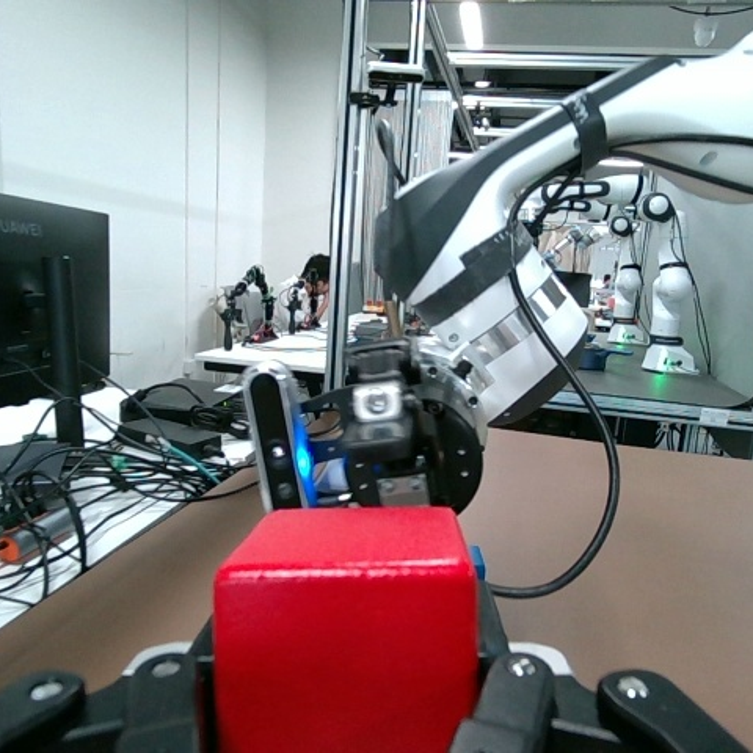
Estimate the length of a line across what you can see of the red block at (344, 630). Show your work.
Actual span: about 4.8 cm
Edge pixels: (215, 630), (476, 630)
Apparent span = 476 - 215 = 261 px
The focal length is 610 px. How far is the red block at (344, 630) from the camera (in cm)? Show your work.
Depth = focal length * actual span / apparent span = 610 * 4.8 / 261 = 11.2 cm
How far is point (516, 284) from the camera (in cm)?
42.5
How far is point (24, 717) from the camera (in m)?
0.099
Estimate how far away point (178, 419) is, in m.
1.170
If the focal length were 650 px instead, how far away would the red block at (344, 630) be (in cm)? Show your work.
Depth = focal length * actual span / apparent span = 650 * 4.8 / 261 = 12.0 cm
